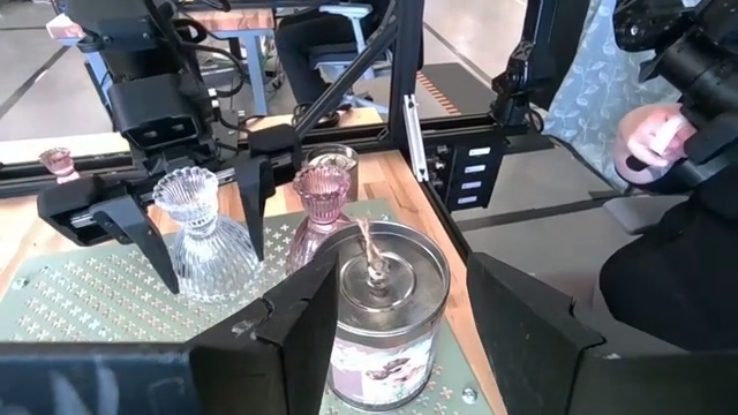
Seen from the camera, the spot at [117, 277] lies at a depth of 305 millimeters.
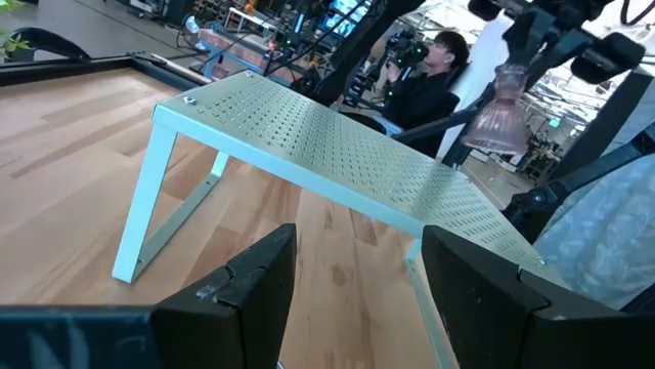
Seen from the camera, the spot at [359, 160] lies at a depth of 270 millimeters.
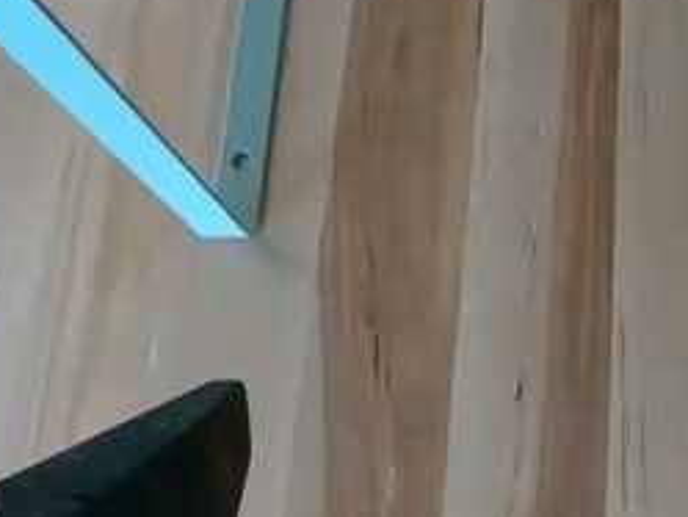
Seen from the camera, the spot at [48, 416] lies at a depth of 280 millimeters.
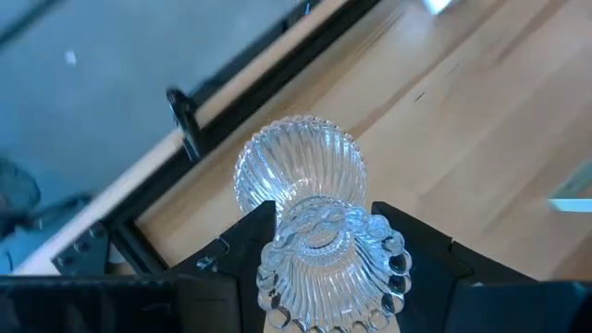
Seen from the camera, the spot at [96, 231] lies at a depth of 292 millimeters.
